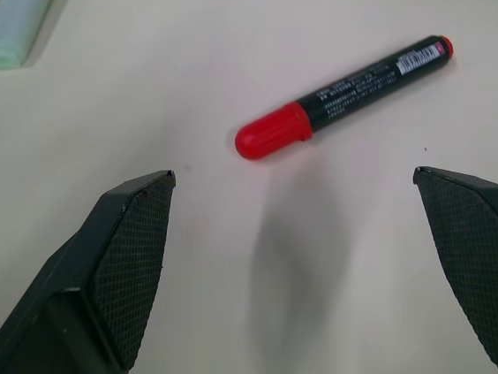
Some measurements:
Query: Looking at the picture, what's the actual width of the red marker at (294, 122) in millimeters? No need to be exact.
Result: about 17 millimetres
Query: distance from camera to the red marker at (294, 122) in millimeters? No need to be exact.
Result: about 167 millimetres
